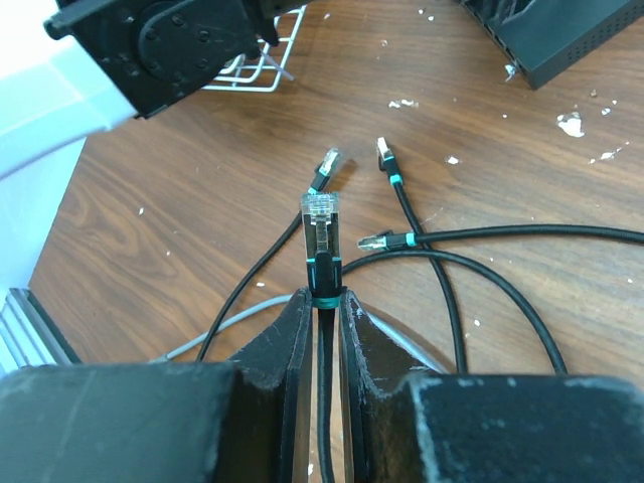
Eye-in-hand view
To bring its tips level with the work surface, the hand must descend 6.2 in.
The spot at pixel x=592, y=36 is 0.6 in above the work surface.
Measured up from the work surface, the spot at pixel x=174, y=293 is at 0.0 in.
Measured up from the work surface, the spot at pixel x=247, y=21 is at 6.5 in.
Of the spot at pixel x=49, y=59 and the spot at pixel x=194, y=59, the spot at pixel x=194, y=59 is lower.
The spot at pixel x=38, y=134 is 8.3 in above the work surface.
